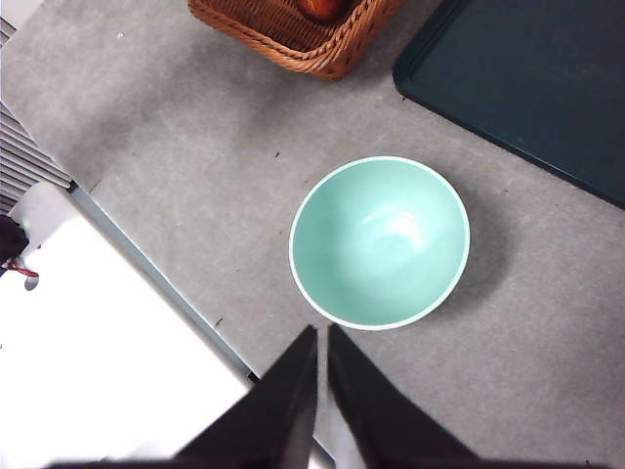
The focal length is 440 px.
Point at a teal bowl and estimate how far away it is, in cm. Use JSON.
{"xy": [378, 241], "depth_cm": 34.1}
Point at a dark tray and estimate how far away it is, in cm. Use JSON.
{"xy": [523, 72], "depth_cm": 34.5}
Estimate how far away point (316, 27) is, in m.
0.42
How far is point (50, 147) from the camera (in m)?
0.51
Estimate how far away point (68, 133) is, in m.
0.51
